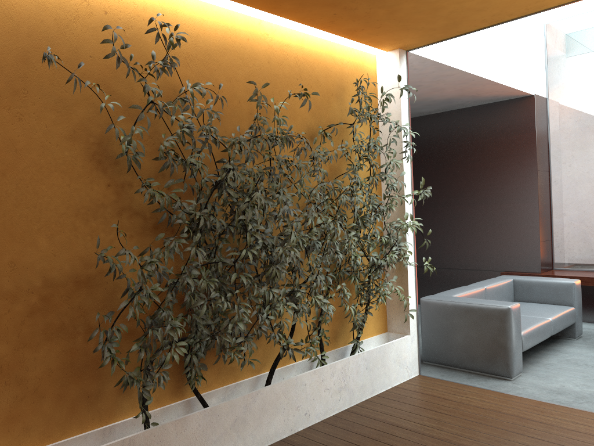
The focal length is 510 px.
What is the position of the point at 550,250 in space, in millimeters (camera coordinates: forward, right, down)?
(7197, 3543, 385)

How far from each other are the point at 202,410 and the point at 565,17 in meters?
6.06

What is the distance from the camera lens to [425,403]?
4.07 metres

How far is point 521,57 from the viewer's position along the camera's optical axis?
21.7 feet

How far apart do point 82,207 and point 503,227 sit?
6027 millimetres

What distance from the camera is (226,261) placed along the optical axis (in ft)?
9.57

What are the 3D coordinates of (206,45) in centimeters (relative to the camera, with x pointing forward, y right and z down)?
(346, -61, -120)

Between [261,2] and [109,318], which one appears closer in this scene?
[109,318]

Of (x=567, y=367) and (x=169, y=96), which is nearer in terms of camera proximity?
(x=169, y=96)

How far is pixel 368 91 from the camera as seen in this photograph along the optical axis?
4.72 metres

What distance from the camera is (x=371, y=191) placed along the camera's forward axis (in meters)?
4.39

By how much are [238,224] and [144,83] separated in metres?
1.03

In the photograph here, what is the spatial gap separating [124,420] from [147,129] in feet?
5.53

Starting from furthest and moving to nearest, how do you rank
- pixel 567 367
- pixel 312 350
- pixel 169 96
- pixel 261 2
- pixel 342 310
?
pixel 567 367
pixel 342 310
pixel 312 350
pixel 261 2
pixel 169 96

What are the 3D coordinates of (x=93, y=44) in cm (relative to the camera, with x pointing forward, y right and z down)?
(291, -115, -101)

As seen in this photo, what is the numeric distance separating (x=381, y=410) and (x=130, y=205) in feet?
7.98

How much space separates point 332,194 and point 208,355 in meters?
1.70

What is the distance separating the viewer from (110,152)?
2969 millimetres

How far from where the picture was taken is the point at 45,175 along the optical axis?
271 cm

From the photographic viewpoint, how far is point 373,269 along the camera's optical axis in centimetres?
466

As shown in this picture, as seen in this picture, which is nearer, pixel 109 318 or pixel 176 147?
pixel 109 318

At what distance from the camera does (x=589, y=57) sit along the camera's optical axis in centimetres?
683

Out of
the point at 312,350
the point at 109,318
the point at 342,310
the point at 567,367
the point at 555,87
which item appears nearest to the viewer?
the point at 109,318
